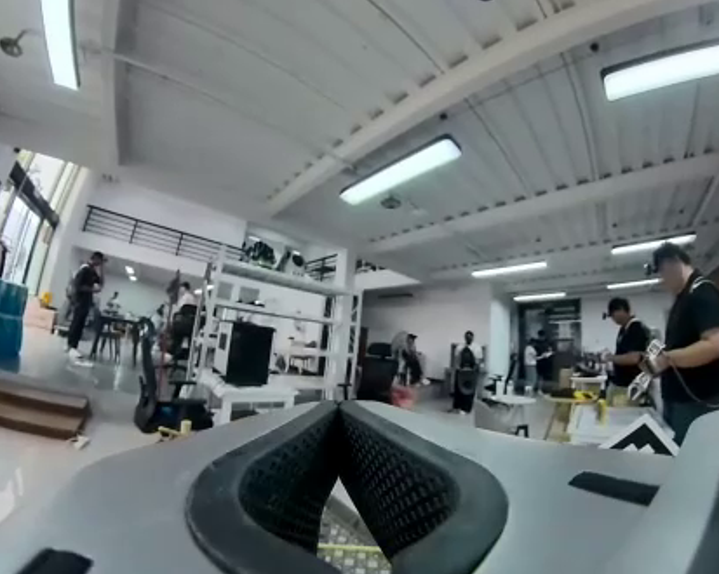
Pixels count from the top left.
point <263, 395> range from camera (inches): 71
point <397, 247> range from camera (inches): 166
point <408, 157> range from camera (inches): 73
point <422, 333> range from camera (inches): 252
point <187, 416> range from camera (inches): 61
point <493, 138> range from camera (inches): 78
